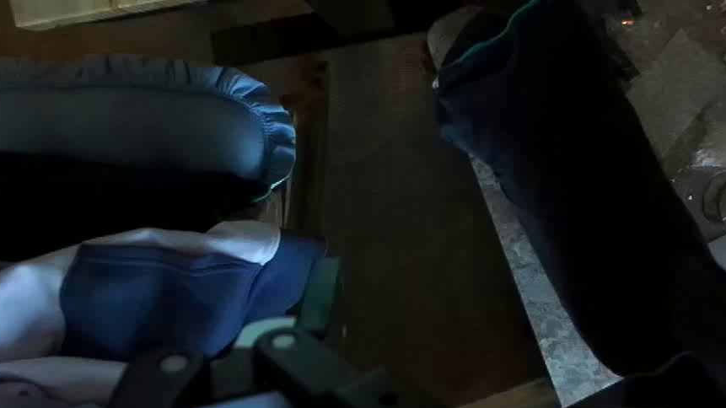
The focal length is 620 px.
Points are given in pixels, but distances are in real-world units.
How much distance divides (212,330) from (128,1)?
1.094ft

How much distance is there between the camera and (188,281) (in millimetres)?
618

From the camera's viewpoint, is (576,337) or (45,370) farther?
(576,337)

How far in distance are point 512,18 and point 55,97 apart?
64.3cm

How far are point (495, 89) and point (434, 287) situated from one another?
31.87 inches

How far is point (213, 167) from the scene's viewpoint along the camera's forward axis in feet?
2.832

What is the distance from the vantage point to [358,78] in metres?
1.317

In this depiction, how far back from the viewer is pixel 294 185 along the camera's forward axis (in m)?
1.039

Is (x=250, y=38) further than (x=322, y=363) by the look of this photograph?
Yes

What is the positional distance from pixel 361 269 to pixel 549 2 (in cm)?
86.5

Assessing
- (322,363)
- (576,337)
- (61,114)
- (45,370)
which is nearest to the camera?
(322,363)

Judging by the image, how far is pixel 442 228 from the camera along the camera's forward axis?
4.450ft

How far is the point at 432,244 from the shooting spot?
1.363m

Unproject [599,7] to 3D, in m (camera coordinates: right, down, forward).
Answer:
(0.272, -0.227, 0.697)

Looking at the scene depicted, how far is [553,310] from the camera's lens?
0.758 meters

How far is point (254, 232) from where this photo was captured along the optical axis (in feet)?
2.070

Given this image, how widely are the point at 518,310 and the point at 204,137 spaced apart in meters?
0.823

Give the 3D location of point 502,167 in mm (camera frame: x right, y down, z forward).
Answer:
(150, -39, 656)

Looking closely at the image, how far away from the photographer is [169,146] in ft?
2.833

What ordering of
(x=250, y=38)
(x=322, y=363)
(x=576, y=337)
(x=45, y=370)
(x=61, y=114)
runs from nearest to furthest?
(x=322, y=363)
(x=45, y=370)
(x=576, y=337)
(x=61, y=114)
(x=250, y=38)

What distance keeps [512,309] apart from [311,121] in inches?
24.36

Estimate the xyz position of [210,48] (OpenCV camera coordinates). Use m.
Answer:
(-0.312, -0.320, 1.286)
